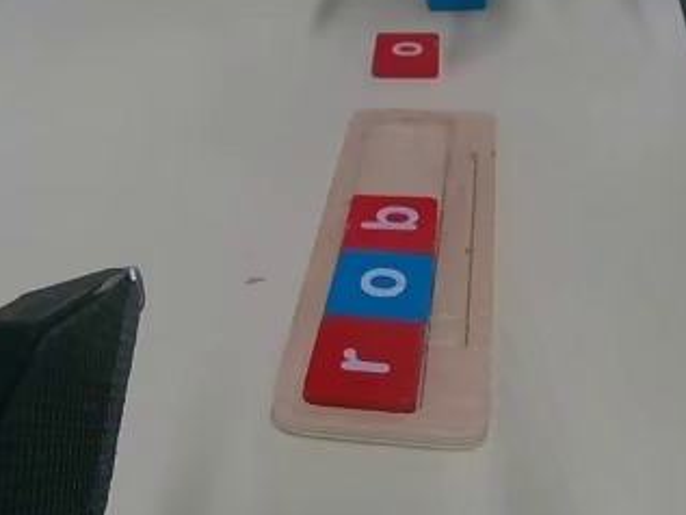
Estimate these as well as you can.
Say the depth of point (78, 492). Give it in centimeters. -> About 8.3 centimeters.
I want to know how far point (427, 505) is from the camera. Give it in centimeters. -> About 23.1 centimeters.
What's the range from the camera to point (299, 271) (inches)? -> About 12.1 inches.
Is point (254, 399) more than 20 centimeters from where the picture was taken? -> Yes.
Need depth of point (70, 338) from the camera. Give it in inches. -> About 3.2 inches.
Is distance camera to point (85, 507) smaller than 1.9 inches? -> No.
